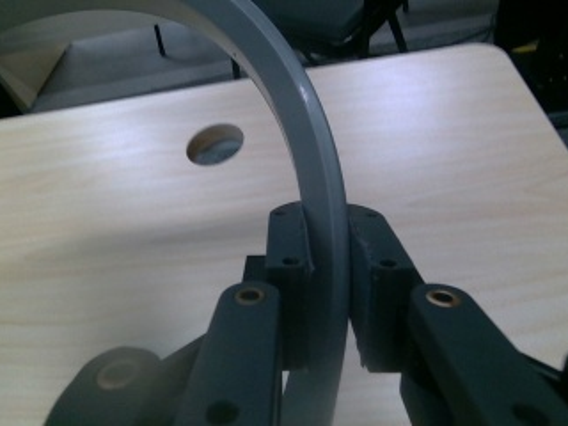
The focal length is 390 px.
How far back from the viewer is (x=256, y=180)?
288 mm

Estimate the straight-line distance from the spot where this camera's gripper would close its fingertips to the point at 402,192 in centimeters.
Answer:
16.1

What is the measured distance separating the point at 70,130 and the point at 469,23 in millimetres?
1581

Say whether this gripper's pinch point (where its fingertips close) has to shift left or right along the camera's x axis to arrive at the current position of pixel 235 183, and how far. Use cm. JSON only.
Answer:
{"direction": "left", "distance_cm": 4.6}

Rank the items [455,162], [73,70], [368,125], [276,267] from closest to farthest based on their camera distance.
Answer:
[276,267] → [455,162] → [368,125] → [73,70]

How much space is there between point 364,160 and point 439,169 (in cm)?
5.1

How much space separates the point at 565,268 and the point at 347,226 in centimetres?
17.6

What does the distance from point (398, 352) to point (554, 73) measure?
1.38 metres

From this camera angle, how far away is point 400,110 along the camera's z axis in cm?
30.4

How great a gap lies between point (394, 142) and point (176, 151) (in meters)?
0.18

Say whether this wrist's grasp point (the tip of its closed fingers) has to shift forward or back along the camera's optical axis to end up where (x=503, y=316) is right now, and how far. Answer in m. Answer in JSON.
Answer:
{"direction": "forward", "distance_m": 0.086}

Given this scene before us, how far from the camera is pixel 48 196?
0.32m

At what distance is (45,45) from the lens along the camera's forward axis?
148.5 centimetres

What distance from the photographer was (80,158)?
0.34m

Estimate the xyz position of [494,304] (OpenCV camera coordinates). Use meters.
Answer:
(0.112, 0.049, 0.202)

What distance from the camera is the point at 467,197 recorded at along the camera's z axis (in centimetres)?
24.5

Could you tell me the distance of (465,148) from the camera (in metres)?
0.27

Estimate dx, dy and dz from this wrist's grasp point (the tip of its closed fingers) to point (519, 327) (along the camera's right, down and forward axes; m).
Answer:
(0.110, 0.052, 0.081)

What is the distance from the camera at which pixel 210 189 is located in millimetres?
291

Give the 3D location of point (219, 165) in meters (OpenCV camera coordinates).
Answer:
(-0.051, -0.037, 0.304)

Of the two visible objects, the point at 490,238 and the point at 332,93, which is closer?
the point at 490,238

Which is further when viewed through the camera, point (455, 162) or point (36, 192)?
point (36, 192)

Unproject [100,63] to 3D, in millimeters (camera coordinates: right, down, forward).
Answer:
(-870, -711, 1825)

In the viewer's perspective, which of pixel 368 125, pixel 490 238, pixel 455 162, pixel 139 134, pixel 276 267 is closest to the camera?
pixel 276 267

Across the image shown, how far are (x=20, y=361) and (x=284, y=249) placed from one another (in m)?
0.23

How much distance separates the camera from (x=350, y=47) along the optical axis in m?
0.84

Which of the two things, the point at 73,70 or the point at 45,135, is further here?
the point at 73,70
